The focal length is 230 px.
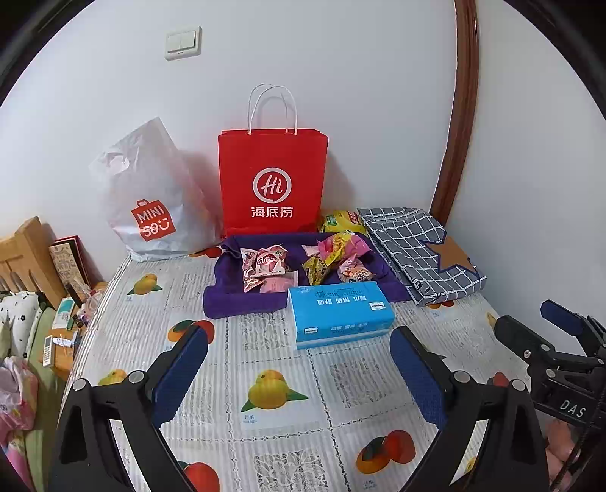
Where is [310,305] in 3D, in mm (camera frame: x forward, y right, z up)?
(336, 17, -62)

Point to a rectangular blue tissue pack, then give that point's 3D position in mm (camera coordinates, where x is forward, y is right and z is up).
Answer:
(339, 312), at (328, 58, -71)

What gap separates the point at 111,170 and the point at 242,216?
0.322m

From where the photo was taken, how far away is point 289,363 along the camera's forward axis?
1.040ft

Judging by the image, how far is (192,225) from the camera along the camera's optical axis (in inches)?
18.76

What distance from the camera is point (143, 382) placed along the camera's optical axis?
0.060 m

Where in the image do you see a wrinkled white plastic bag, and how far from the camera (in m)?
(151, 200), 0.400 m

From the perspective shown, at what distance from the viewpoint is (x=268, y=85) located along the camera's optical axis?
426 mm

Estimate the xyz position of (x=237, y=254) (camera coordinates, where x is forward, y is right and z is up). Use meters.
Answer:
(0.493, -0.133, 0.018)

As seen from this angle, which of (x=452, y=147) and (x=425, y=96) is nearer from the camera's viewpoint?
(x=425, y=96)

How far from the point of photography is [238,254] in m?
0.492

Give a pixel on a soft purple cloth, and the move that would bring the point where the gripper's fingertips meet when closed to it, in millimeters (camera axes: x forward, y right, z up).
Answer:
[242,302], offset (245, -93, -32)

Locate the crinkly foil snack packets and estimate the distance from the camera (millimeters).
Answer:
(317,270), 438 millimeters

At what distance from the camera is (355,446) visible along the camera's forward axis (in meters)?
0.214

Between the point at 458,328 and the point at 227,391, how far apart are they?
1.411ft

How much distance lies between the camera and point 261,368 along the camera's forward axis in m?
0.307

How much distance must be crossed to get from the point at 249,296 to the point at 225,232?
0.763 feet

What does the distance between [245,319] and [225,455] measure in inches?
8.88

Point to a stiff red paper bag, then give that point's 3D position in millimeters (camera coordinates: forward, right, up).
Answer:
(272,185), at (489, -57, 169)

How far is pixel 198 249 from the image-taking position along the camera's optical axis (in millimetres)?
524

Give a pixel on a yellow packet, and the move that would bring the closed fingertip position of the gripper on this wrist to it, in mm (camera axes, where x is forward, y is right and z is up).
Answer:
(341, 221), offset (478, 113, 145)

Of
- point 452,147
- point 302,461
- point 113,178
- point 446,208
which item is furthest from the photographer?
point 446,208

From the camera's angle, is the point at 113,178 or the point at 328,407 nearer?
the point at 328,407
